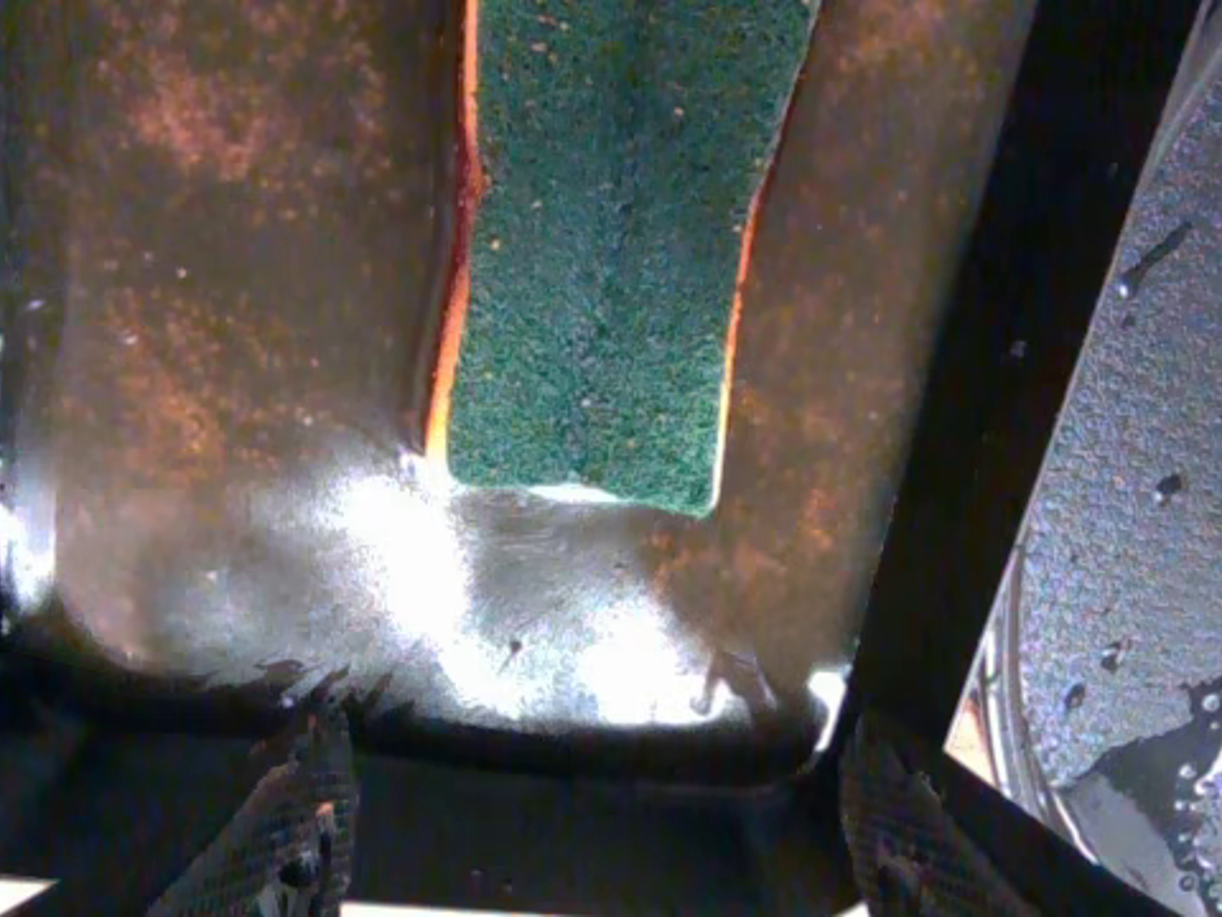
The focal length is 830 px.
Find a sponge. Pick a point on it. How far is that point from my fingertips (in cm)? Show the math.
Where the fingertips would meet: pixel (592, 752), depth ≈ 9.5 cm
Sponge: pixel (625, 90), depth ≈ 11.9 cm
Forward = object depth - fingertip depth = 11.9 - 9.5 = 2.4 cm
Right of the fingertips ≈ 0.4 cm
Down from the fingertips ≈ -8.7 cm
Distance = √(forward² + right² + down²) = √(2.4² + 0.4² + (-8.7)²) = 9.0 cm
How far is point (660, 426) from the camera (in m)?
0.14
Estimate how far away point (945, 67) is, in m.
0.15
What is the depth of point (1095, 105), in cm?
13.2
